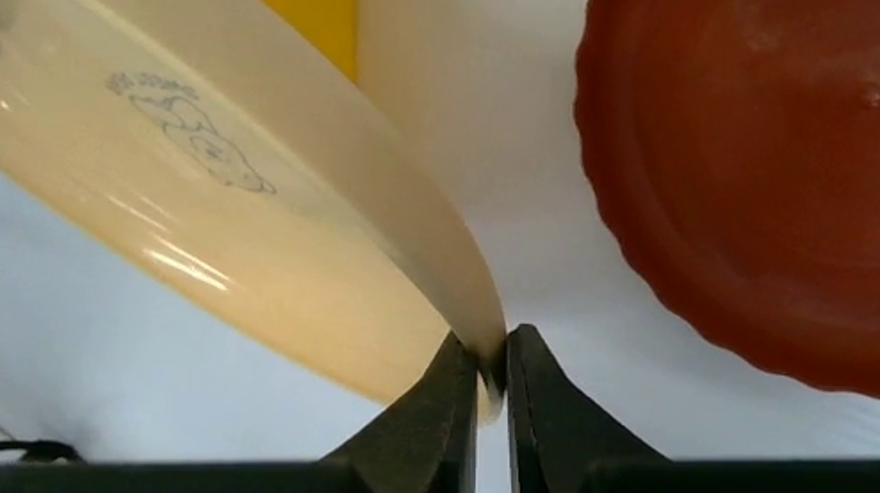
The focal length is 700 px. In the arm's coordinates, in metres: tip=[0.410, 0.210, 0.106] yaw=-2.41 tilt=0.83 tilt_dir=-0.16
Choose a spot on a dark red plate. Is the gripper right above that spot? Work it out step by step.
Dark red plate: at (820, 64)
Where the gripper would land: (681, 231)
Error right in the picture ~ 0.039 m
Error up in the picture ~ 0.056 m
Picture right, in the arm's axes = (cos(yaw), sin(yaw)) = (cos(-2.41), sin(-2.41)) = (-0.744, -0.668)
Picture up, in the arm's axes = (-sin(yaw), cos(yaw)) = (0.668, -0.744)
Move = error right * picture right + error up * picture up = 0.039 * (-0.744, -0.668) + 0.056 * (0.668, -0.744) = (0.008, -0.068) m
Goal = tip + move = (0.410, 0.210) + (0.008, -0.068) = (0.418, 0.142) m
Length of the move = sqrt(0.008**2 + (-0.068)**2) = 0.068 m
Lined up (within 0.02 m)? 0.068 >= 0.02, so no
